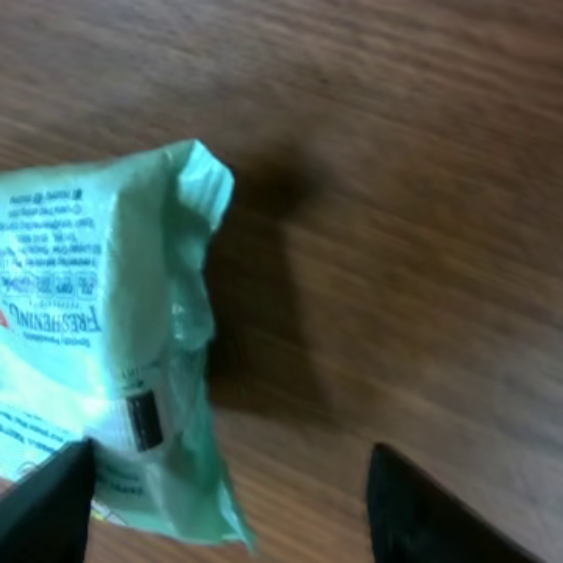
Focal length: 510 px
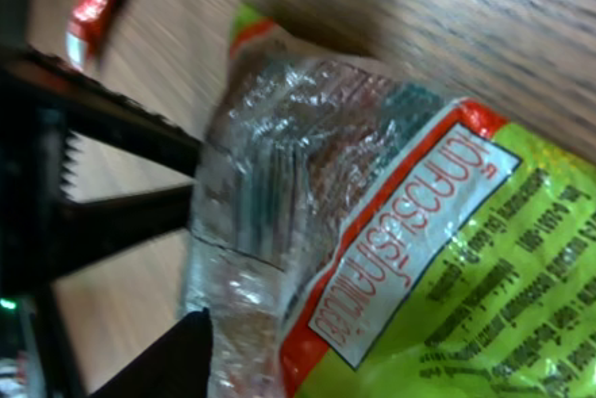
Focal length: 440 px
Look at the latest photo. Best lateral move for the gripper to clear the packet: left.
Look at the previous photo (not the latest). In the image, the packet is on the left.
